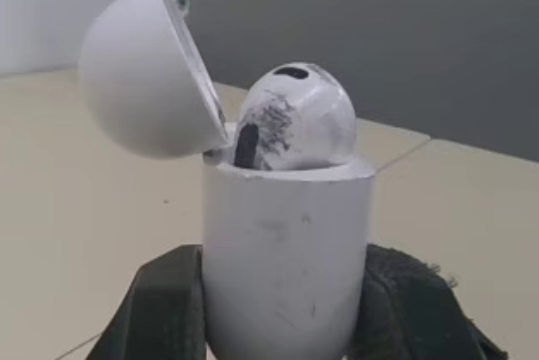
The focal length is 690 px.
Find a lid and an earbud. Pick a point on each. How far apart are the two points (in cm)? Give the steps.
Lid: pixel (147, 90), depth: about 7.3 cm
Earbud: pixel (297, 123), depth: about 7.5 cm
Difference across the image: about 1.7 cm
Depth difference = 7.5 - 7.3 = 0.2 cm
Total distance = sqrt(difference across the image^2 + depth difference^2) = sqrt(1.7^2 + 0.2^2) = 1.7 cm
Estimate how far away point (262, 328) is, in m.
0.08
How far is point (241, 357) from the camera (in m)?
0.08
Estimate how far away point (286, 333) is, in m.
0.08
